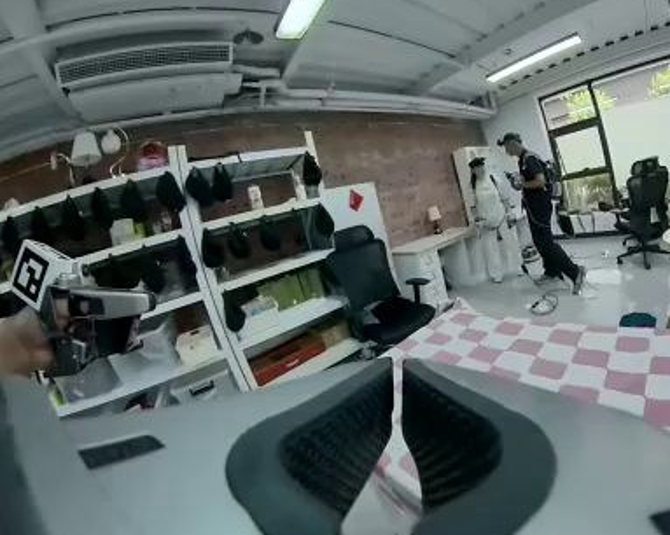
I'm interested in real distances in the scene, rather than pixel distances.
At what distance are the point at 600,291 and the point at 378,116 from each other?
11.712ft

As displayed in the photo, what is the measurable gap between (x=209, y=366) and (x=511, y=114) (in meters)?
6.101

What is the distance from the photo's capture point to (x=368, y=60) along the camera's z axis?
2597 mm

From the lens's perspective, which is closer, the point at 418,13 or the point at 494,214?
the point at 418,13

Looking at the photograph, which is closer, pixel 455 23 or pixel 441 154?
pixel 455 23

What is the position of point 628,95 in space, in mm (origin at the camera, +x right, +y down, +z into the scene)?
(4635, -2726, 2117)

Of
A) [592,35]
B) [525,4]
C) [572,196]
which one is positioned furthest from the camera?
[572,196]

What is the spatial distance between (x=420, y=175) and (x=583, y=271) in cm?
261.8

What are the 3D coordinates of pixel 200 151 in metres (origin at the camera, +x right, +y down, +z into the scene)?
(-1.397, -1.117, 2.491)

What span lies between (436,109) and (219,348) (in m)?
4.181

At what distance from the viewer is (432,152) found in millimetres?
3899

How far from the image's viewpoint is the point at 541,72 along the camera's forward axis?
305.6 cm

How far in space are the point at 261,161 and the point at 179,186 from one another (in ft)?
2.297

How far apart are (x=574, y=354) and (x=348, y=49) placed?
10.561 feet

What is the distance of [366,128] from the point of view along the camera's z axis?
10.863 feet

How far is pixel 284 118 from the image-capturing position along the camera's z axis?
9.326ft

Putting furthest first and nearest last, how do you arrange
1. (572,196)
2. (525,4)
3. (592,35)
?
(572,196) > (592,35) > (525,4)

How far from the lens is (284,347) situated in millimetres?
2689

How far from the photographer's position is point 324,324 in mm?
2795

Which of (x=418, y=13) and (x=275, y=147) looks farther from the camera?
(x=275, y=147)

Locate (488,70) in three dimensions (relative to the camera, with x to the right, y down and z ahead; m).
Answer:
(2.319, -3.115, 3.065)

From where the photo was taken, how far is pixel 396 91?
141.89 inches

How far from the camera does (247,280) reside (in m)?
2.107
